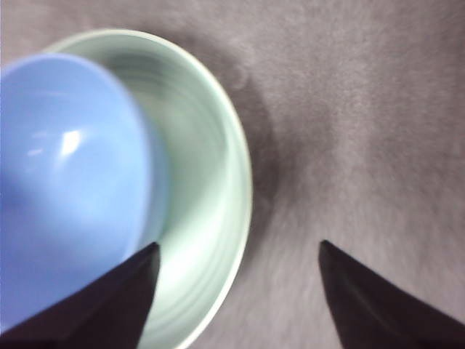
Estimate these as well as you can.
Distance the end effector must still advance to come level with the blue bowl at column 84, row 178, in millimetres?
99 millimetres
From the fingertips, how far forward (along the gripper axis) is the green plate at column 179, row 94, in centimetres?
10.7 centimetres
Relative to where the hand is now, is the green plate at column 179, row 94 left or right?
left
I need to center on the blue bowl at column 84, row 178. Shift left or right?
left
